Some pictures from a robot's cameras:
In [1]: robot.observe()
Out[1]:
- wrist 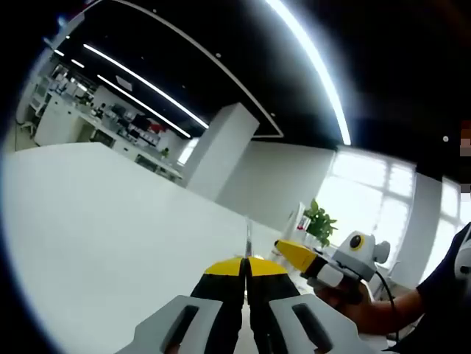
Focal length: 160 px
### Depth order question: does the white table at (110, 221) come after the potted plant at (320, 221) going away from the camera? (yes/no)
no

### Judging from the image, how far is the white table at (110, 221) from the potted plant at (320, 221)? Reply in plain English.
It's about 1.12 m.

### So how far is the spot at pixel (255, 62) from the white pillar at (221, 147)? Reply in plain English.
I get 1.68 m.

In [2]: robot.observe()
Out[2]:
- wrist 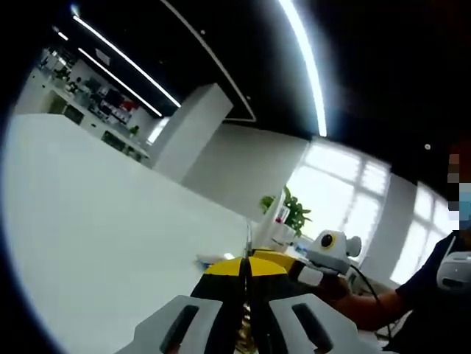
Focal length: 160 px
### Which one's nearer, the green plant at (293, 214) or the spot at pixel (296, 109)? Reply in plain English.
The closer one is the green plant at (293, 214).

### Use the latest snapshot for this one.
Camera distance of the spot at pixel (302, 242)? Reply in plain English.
Roughly 2.19 m.

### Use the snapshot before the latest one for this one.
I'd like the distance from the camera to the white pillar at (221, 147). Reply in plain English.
About 2.88 m from the camera.

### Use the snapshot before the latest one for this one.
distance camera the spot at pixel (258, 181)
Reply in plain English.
It's roughly 3.55 m from the lens.

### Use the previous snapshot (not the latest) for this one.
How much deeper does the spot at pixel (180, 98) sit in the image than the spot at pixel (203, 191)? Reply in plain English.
It's 0.82 m farther away.

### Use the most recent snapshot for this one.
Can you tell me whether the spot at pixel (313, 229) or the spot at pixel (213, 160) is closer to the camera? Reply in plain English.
The spot at pixel (313, 229) is nearer.

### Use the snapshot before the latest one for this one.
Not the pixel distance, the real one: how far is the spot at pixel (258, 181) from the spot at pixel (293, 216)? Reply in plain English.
~3.17 m

